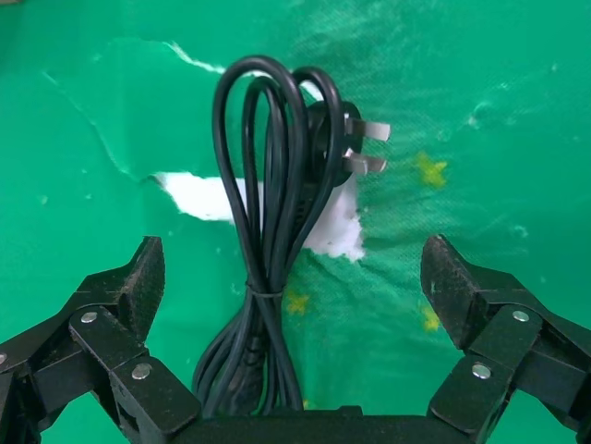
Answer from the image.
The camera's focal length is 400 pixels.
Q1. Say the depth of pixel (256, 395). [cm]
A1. 22.0 cm.

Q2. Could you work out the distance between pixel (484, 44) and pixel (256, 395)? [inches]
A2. 8.1 in.

